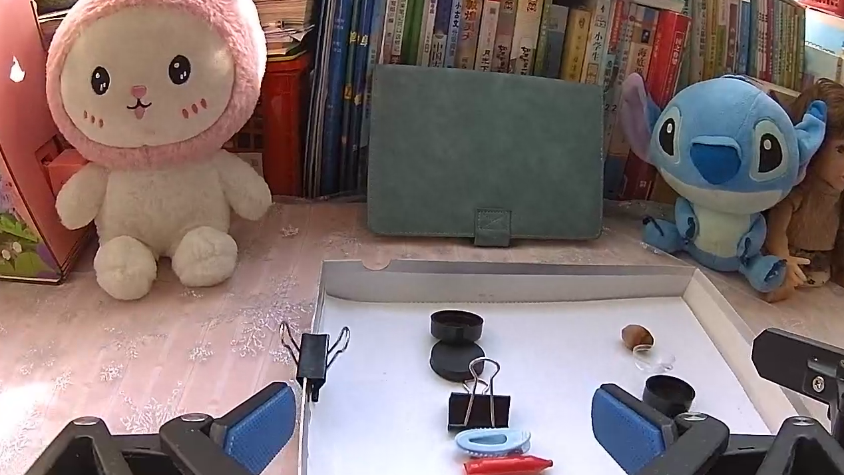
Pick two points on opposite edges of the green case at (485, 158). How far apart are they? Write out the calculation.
Real size: about 15.7 cm
Edges: (480, 245), (491, 71)
Apparent size = sqrt((491 - 480)^2 + (245 - 71)^2) = 174 px
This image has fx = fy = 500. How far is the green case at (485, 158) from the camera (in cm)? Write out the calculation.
Distance from the camera = focal length * real size / apparent size = 500 * 15.7 / 174 = 45.1 cm
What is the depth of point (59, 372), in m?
0.245
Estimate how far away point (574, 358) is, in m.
0.326
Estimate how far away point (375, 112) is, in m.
0.409
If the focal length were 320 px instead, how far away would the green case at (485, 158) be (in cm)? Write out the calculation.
Distance from the camera = focal length * real size / apparent size = 320 * 15.7 / 174 = 28.9 cm
